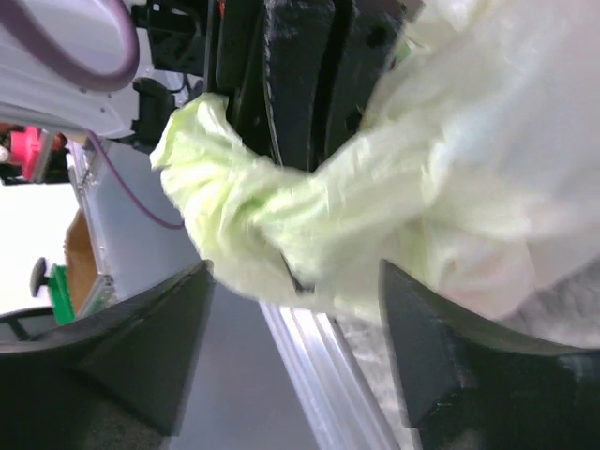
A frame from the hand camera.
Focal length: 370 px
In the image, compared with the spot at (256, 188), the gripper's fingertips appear lower.
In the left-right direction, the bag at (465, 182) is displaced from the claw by 0.07 m to the right.
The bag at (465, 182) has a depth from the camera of 0.15 m.
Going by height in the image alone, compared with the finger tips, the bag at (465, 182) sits higher.
